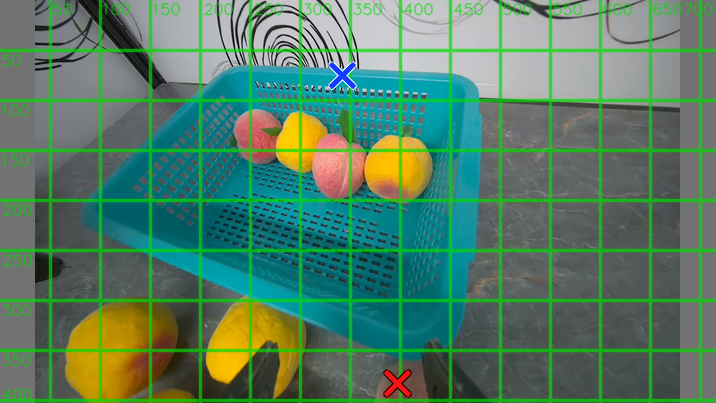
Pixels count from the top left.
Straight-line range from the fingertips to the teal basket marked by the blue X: 27.5 centimetres.
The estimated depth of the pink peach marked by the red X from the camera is 15.3 centimetres.
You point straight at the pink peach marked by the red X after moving 2.7 centimetres right and 8.4 centimetres down.
